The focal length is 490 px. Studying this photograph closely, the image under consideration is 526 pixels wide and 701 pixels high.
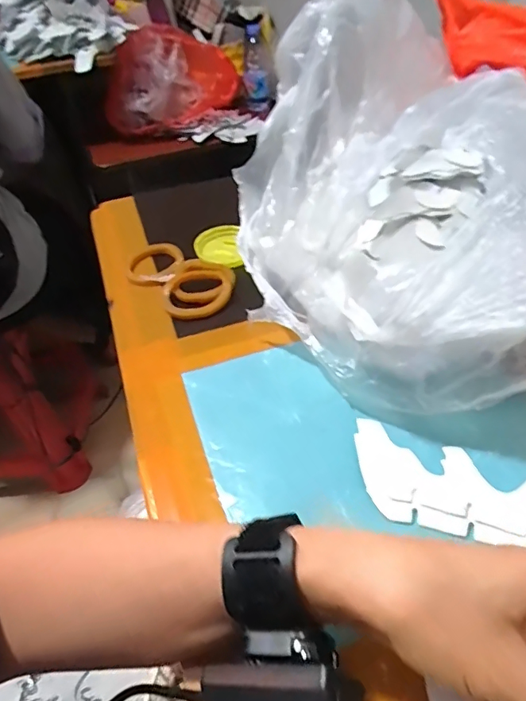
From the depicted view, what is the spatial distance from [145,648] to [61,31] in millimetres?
1177

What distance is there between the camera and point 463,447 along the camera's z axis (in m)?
0.34

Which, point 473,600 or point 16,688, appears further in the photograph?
point 16,688

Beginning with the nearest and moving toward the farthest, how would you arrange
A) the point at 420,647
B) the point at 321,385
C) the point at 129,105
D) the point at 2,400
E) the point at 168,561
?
1. the point at 420,647
2. the point at 168,561
3. the point at 321,385
4. the point at 2,400
5. the point at 129,105

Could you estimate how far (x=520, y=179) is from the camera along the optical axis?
286 millimetres

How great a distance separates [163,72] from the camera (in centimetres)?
121.4

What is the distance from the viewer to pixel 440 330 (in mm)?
287

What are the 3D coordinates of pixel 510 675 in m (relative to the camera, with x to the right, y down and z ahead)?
(0.093, 0.122, 0.185)

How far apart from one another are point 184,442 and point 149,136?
1.07 metres

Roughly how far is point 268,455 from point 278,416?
0.03 m

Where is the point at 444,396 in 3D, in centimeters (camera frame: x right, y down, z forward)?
(12.1, 3.1, 32.7)

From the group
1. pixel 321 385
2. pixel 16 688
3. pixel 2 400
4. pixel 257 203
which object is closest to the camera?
pixel 321 385

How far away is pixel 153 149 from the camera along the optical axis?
3.972ft

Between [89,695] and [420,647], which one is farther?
[89,695]

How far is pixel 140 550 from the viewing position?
0.25m

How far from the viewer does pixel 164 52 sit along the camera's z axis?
3.941 ft

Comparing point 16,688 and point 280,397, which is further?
point 16,688

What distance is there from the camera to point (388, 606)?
196 mm

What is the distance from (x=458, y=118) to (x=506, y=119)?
0.107ft

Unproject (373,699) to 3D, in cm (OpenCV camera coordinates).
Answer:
(5.5, 17.3, 24.4)

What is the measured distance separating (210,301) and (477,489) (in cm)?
27.1

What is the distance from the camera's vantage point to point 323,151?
0.45 metres

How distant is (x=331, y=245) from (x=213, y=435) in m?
0.16
